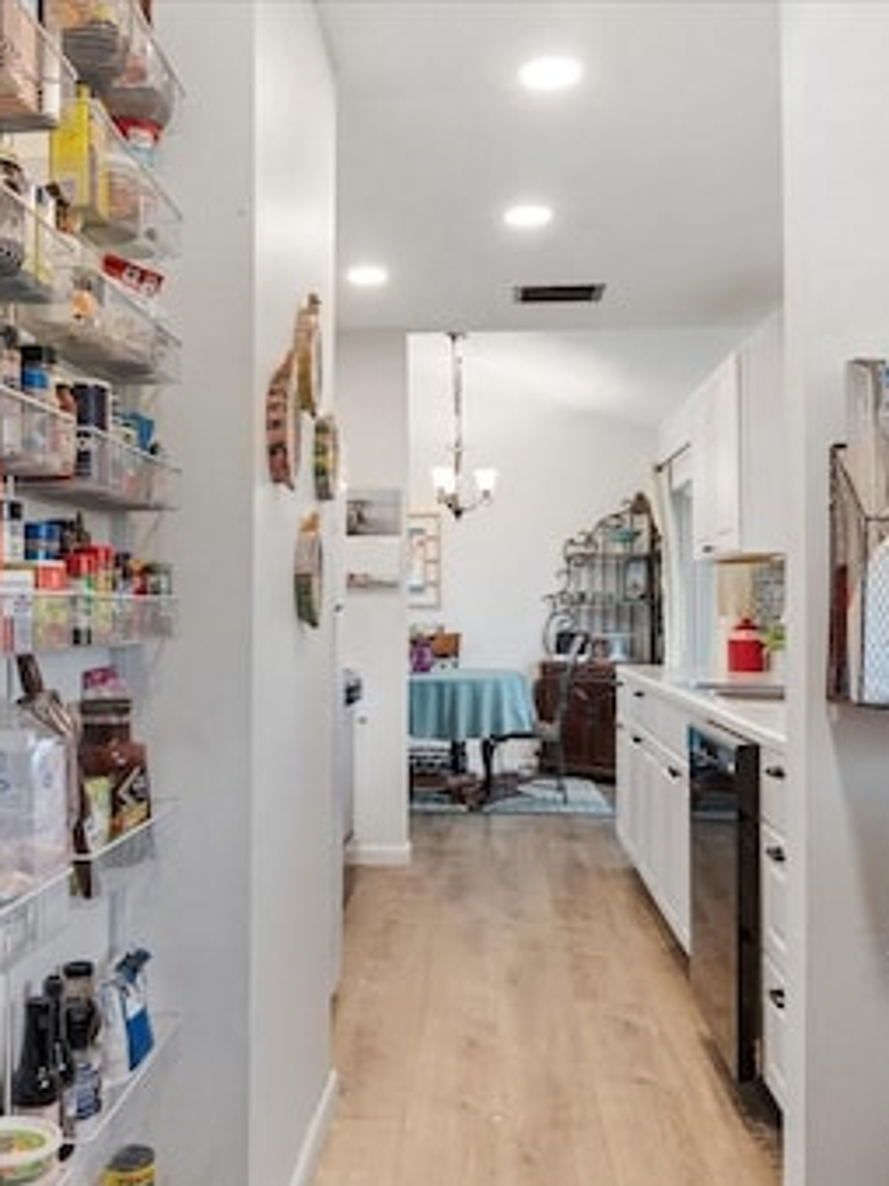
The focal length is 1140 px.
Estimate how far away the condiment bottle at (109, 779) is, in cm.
165.4
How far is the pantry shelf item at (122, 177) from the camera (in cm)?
164.5
